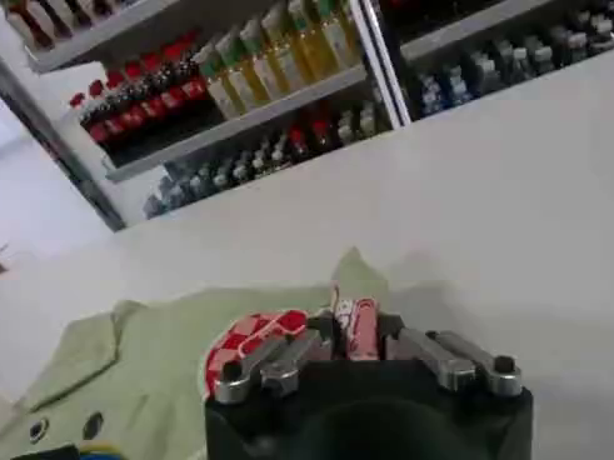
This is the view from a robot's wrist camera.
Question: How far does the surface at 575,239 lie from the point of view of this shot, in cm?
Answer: 21.6cm or so.

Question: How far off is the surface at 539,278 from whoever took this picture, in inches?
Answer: It's 8.2in away.

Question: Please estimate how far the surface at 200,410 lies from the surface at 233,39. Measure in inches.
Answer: It comes to 43.8in.

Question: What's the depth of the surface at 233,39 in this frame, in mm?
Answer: Estimated at 1156mm.

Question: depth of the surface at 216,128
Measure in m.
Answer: The camera is 1.226m from the surface at 216,128.

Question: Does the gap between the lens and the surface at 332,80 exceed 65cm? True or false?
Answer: True

